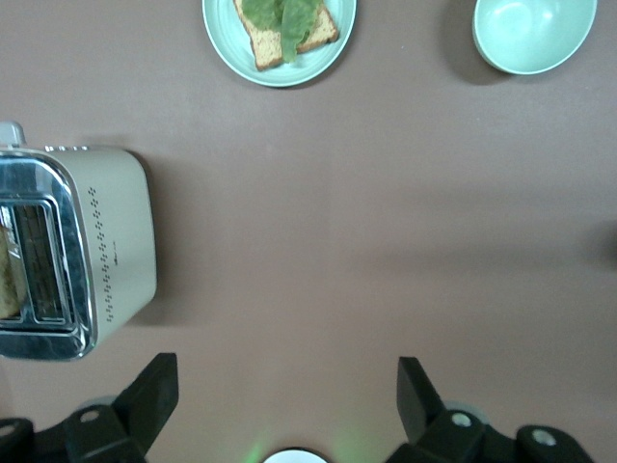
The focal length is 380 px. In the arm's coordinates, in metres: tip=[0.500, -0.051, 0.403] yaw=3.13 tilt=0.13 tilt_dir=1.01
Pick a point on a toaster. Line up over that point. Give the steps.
Toaster: at (78, 260)
Going straight down, the gripper lands at: (323, 222)
Offset right in the picture ≈ -0.264 m
Offset up in the picture ≈ -0.010 m
Picture right, in the arm's axes = (cos(yaw), sin(yaw)) = (cos(3.13), sin(3.13)) = (-1.000, 0.012)
Picture up, in the arm's axes = (-sin(yaw), cos(yaw)) = (-0.012, -1.000)
Move = offset right × picture right + offset up × picture up = -0.264 × (-1.000, 0.012) + (-0.010) × (-0.012, -1.000) = (0.264, 0.007) m
Goal = tip + move = (0.500, -0.051) + (0.264, 0.007) = (0.764, -0.044) m
Length of the move = √(0.264² + 0.007²) = 0.264 m
Lined up before the move (within 0.02 m)? 0.264 ≥ 0.02, so no
